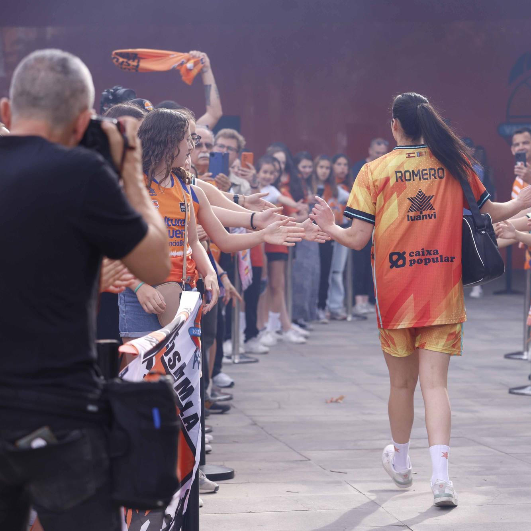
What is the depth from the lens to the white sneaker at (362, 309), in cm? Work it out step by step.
Opposite edges: (353, 310), (375, 307)
Physical size across the view ≈ 30.9 cm
Size in pixels = √((375 - 353)² + (310 - 307)²) = 22 px
Focal length ≈ 1890 px
Depth = focal length × physical size / size in pixels = 1890 × 30.9 / 22 = 2654.6 cm
